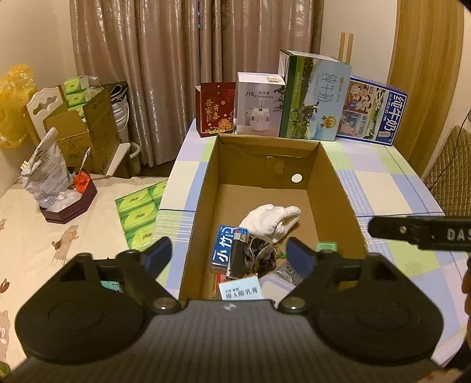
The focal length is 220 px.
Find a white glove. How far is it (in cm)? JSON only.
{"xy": [270, 221], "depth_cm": 36.2}
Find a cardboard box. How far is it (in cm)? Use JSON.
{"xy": [77, 136], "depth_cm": 84.7}
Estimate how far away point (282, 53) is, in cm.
56.7
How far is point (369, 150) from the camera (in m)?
0.66
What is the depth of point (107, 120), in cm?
108.3
